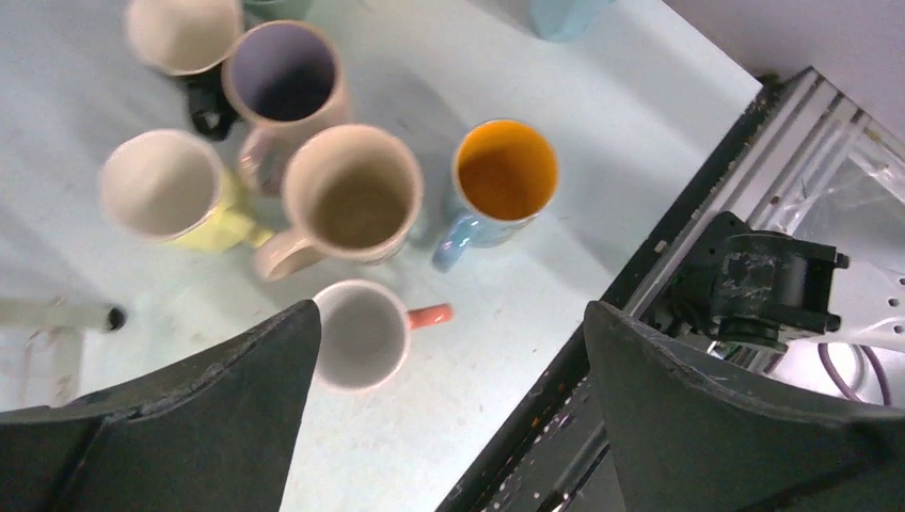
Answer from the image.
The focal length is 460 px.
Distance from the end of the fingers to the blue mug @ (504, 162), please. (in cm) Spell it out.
Twenty-eight centimetres
